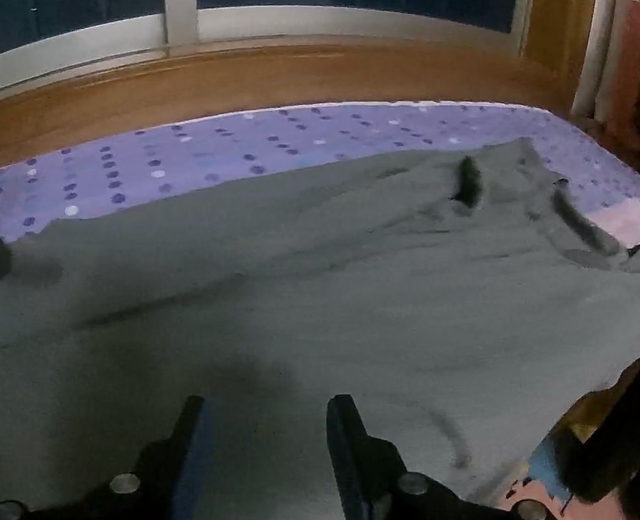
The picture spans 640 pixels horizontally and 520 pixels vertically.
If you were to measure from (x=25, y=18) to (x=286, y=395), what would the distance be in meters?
0.574

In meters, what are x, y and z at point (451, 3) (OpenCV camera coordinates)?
(0.255, -0.471, 0.611)

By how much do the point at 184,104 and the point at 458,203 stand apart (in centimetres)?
31.8

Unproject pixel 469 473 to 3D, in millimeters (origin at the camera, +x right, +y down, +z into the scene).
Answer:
(76, 99, 167)

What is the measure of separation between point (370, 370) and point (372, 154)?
264mm

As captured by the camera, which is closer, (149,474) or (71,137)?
(149,474)

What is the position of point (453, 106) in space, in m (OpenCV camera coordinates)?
(0.211, -0.239, 0.579)

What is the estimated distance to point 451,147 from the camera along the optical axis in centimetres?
45.4

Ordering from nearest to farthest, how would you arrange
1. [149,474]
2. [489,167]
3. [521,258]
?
[149,474]
[521,258]
[489,167]

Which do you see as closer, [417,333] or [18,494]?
[18,494]

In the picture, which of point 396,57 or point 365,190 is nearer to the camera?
point 365,190

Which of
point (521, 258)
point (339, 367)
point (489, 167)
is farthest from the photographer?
point (489, 167)

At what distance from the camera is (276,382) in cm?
18.9

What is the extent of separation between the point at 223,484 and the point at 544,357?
0.197m

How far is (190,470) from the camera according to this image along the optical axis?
0.270ft

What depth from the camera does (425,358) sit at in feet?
0.682

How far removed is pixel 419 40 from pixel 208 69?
0.390 m

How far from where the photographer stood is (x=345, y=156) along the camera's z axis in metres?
0.397

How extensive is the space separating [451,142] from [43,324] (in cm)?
45.9

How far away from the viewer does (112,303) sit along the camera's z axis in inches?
8.16

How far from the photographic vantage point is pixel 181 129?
0.421 m

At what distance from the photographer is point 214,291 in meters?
0.227

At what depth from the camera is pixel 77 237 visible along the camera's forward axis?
9.30 inches
